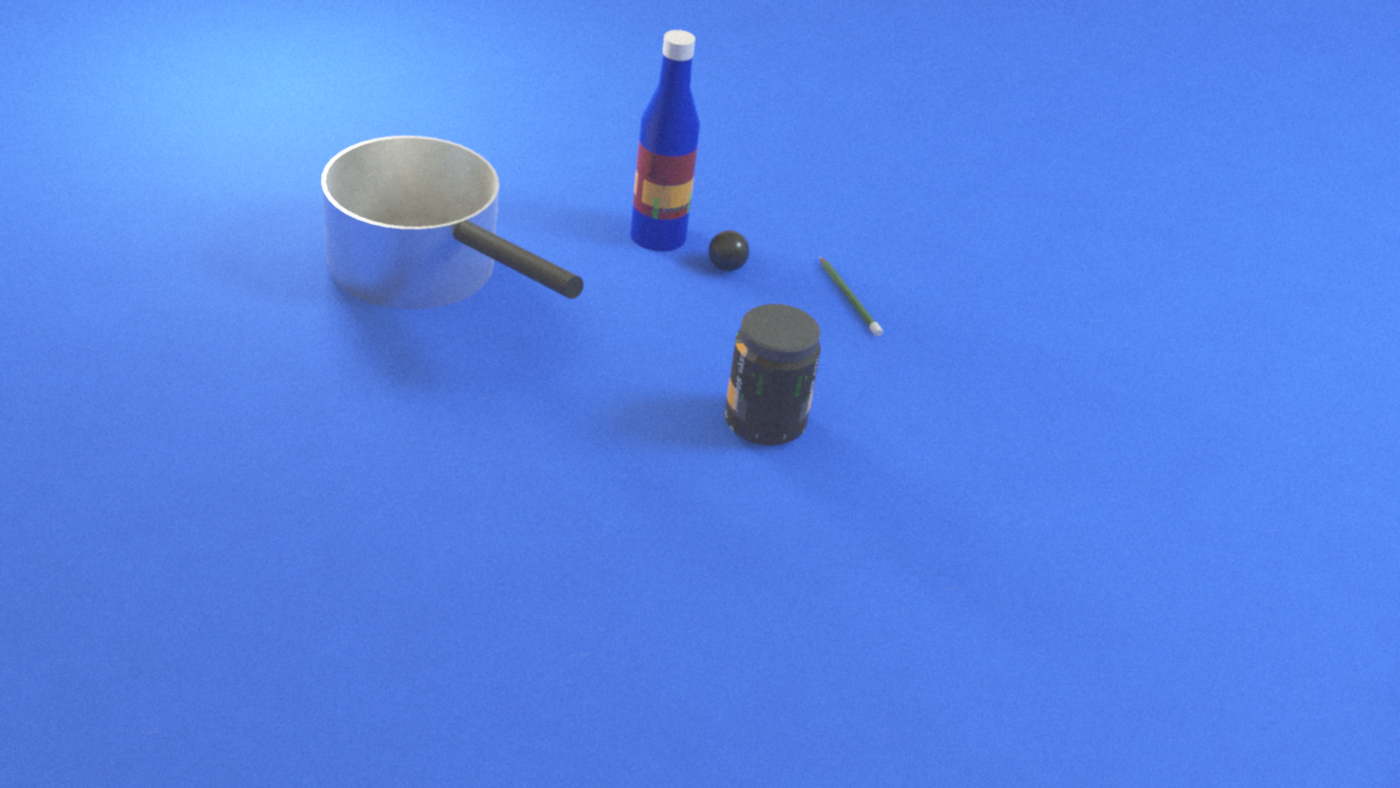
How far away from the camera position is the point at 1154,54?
224.9 centimetres

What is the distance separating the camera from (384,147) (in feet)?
5.556

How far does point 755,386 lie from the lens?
4.859ft

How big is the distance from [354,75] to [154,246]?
1.338 feet

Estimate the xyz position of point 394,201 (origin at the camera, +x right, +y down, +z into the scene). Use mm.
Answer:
(-316, -199, 1736)

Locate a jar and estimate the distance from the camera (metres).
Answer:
[773, 374], 1.467 metres

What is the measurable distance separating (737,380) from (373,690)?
43.6cm

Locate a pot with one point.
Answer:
(420, 198)

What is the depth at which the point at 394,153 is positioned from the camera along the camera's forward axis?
1702 millimetres

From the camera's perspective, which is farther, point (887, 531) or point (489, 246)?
point (489, 246)

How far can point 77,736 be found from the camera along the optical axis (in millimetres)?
1193

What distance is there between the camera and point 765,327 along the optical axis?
58.14 inches

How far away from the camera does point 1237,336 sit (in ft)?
5.722

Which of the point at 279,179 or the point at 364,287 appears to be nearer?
the point at 364,287

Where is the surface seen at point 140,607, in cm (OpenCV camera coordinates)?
(-43.1, 16.5, 129.4)

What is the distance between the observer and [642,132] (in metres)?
1.685

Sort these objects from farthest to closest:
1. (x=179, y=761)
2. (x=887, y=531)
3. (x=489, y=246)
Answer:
(x=489, y=246) → (x=887, y=531) → (x=179, y=761)

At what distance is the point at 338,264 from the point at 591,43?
60.6 cm

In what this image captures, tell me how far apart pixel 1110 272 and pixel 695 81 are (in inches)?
22.34
